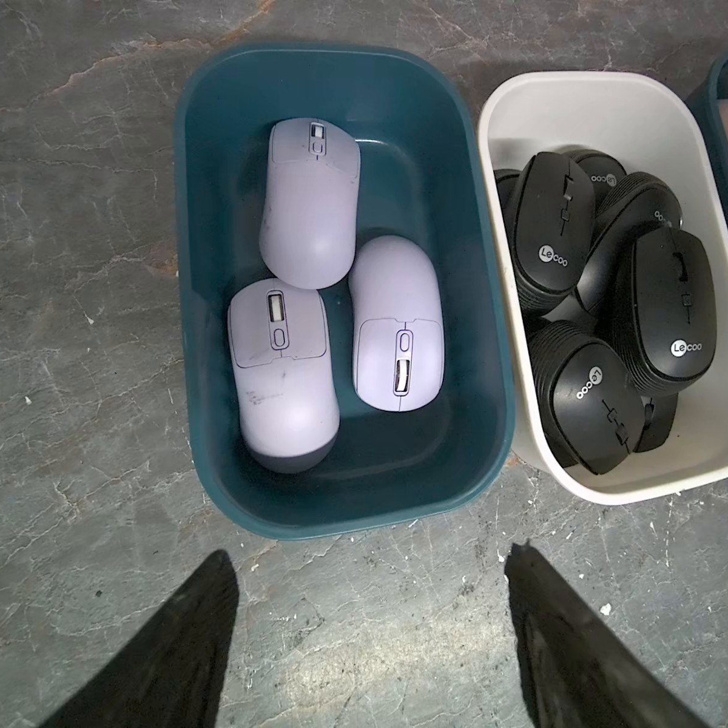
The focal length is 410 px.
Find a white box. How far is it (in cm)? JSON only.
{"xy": [619, 114], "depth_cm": 28.9}
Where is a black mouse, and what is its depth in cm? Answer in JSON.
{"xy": [546, 210], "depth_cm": 24.9}
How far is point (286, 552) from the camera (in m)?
0.250
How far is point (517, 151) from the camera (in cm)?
30.6
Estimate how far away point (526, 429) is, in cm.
22.3
